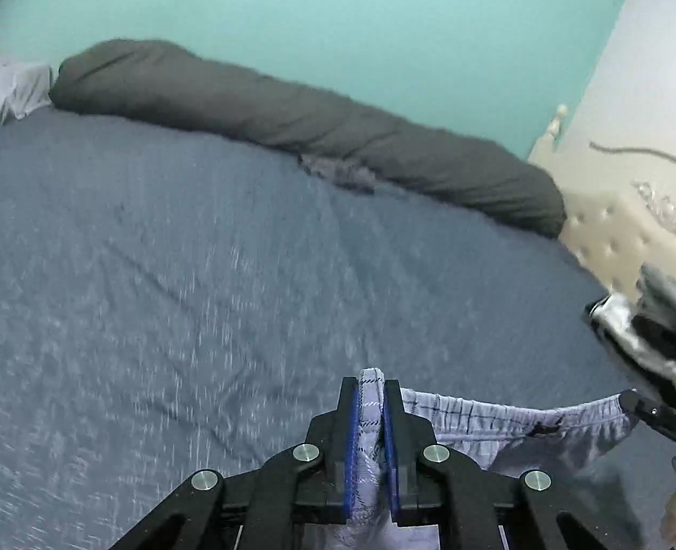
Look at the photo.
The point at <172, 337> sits 285 mm from the camera.
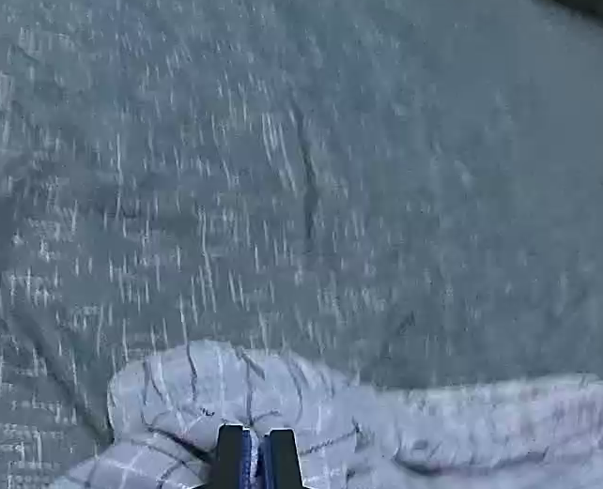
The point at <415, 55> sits 461 mm from the camera.
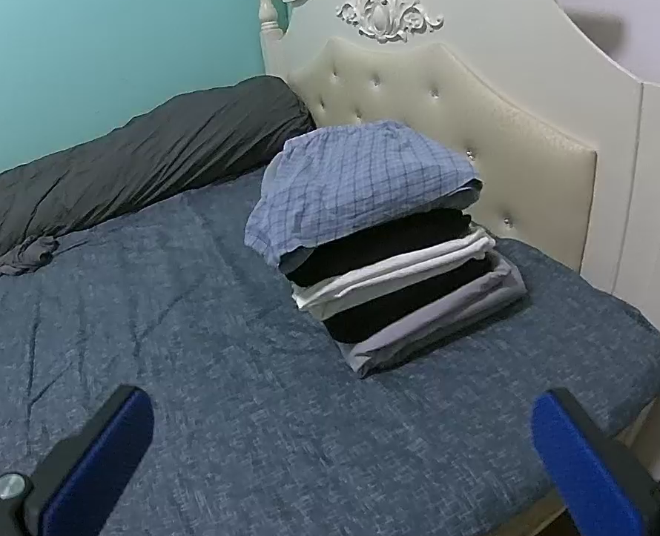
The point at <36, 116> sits 1168 mm from the camera.
